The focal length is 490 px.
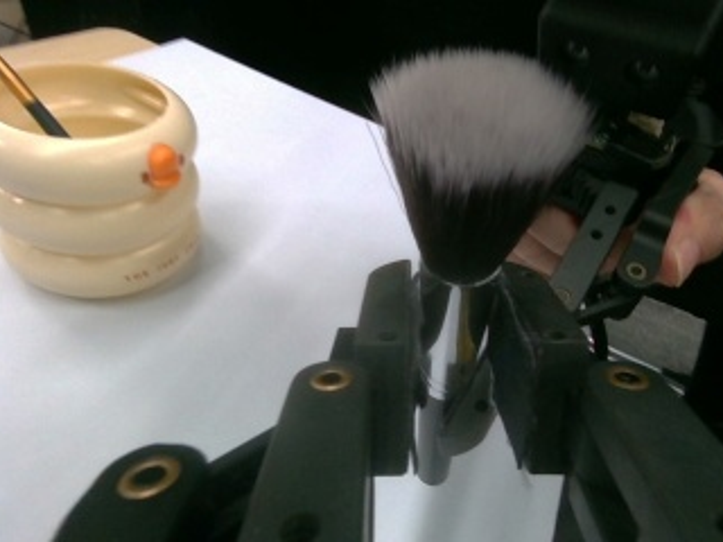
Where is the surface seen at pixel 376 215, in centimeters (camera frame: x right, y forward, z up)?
(1.3, 39.4, 4.4)

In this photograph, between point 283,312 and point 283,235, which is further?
point 283,235

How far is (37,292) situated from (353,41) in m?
0.843

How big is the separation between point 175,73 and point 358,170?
21.9 centimetres

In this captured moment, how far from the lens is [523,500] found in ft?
0.803

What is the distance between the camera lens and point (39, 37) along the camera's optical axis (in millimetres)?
1240

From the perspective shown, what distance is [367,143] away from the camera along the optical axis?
47.3cm

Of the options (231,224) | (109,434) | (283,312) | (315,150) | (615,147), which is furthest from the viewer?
(315,150)

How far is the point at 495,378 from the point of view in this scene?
8.9 cm

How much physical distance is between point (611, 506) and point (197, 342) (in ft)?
0.817

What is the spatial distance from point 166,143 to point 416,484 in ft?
0.684

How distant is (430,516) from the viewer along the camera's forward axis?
23.2 cm

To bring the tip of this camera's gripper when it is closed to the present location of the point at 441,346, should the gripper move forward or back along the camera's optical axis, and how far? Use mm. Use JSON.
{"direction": "back", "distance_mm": 18}

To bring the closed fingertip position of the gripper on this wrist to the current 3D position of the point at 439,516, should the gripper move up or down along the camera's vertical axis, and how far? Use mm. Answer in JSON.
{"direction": "down", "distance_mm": 111}

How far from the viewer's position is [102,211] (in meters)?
0.248

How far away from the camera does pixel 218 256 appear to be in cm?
33.0

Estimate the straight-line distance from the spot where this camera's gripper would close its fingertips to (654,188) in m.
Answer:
0.077

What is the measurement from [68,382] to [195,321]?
2.61 inches

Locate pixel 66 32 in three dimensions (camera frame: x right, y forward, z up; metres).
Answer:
(-0.720, 1.265, 0.586)

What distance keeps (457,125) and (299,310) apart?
251mm

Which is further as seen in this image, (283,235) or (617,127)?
(283,235)

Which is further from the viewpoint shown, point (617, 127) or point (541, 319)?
point (617, 127)

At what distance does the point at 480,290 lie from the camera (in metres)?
0.086

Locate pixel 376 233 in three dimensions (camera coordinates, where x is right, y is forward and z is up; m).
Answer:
(0.012, 0.378, 0.029)

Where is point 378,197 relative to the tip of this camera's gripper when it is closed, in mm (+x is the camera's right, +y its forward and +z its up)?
(-5, 301, 69)

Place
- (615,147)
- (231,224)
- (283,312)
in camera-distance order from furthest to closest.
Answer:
(231,224) → (283,312) → (615,147)

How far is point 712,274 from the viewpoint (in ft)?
0.774
